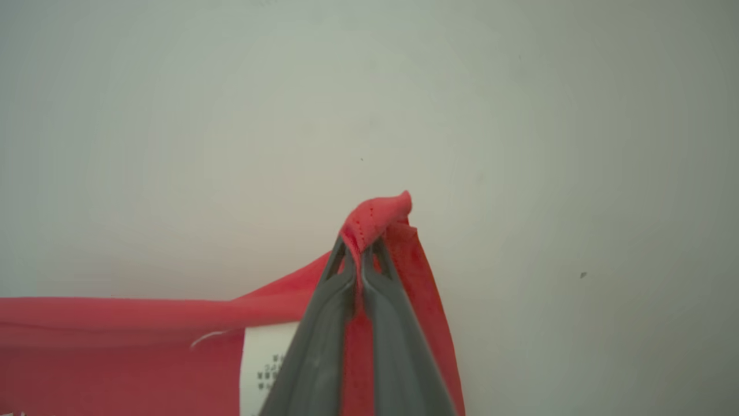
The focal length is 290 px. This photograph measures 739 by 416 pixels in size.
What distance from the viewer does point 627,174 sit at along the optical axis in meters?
0.255

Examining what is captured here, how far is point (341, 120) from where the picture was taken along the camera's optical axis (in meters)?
0.260

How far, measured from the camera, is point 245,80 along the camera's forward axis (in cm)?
25.7

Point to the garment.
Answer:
(115,353)

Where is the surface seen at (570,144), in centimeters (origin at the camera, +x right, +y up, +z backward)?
(18.0, 5.5, -25.0)

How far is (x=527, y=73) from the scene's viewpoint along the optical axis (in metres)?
0.246

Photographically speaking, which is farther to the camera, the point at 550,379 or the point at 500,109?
the point at 550,379

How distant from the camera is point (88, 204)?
26.8 cm

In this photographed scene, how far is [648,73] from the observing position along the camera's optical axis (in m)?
0.237

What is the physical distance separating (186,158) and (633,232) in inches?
17.04

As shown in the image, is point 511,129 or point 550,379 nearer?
point 511,129

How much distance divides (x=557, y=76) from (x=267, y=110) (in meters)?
0.260

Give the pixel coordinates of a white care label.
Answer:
[268,360]

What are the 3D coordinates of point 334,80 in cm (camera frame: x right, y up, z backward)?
(-3.1, 11.5, -25.8)

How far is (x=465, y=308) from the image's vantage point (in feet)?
0.918

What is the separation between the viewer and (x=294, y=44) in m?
0.257

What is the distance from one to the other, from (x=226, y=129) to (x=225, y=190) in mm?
56

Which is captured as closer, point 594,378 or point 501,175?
point 501,175

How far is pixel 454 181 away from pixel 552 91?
0.115 m
